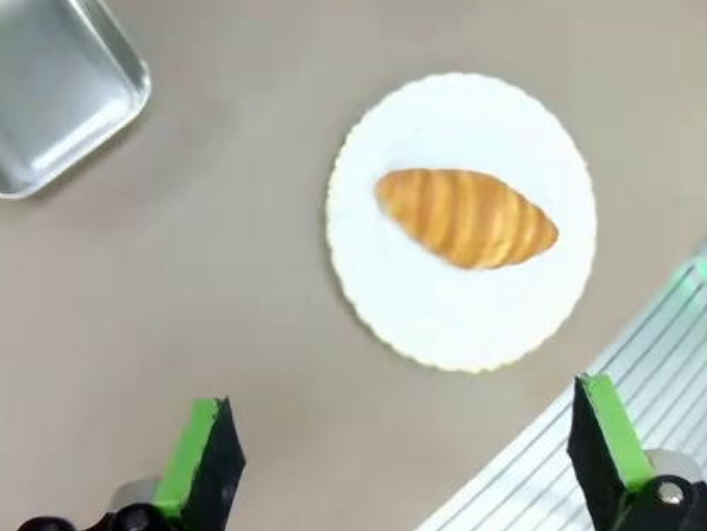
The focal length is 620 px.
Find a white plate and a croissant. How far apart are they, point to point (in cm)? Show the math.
White plate: at (450, 318), depth ≈ 44.6 cm
Croissant: at (462, 212), depth ≈ 42.2 cm
Offset in the image plane ≈ 7.7 cm
Depth offset = 44.6 - 42.2 = 2.4 cm
Straight-line distance = sqrt(offset in the image plane^2 + depth offset^2) = sqrt(7.7^2 + 2.4^2) = 8.1 cm
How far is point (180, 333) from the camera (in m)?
0.401
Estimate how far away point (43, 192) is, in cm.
38.3
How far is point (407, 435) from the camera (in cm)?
43.8
